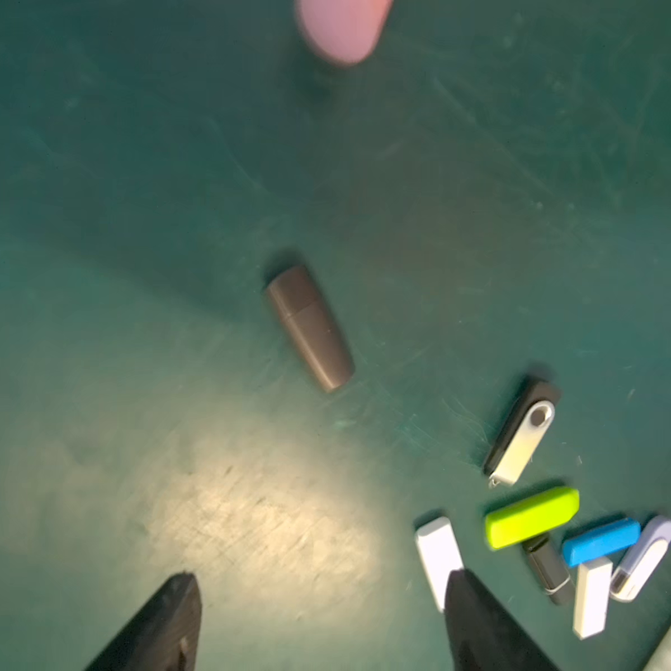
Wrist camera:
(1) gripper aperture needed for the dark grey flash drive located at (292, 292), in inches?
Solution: About 0.8 inches.
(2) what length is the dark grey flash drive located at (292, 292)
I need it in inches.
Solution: It measures roughly 2.1 inches.
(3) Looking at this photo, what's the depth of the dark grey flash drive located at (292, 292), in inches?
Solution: Roughly 6.0 inches.
